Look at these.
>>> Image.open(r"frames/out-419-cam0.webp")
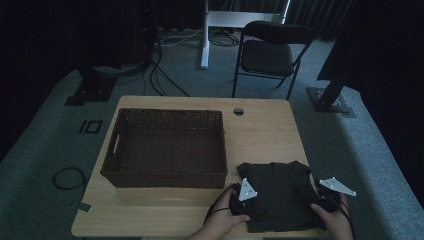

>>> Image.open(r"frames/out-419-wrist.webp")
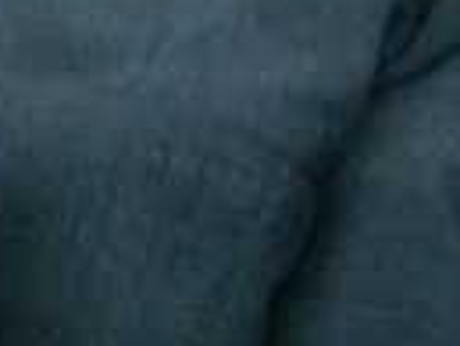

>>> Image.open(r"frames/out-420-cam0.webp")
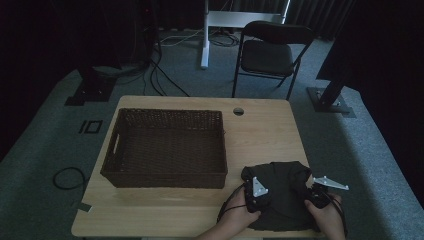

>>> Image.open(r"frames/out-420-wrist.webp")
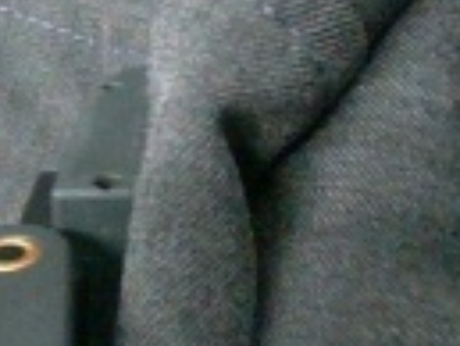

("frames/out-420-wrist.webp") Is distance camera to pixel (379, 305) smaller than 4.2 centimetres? no
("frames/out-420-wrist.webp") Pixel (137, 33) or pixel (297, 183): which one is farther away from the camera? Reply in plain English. Pixel (137, 33) is further.
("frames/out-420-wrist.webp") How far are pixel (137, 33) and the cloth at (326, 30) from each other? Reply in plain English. About 4.3 centimetres.
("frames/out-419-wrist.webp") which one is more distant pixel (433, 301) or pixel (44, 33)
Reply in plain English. The more distant is pixel (44, 33).
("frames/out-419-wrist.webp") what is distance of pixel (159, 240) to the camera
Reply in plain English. Close to 8.6 centimetres.
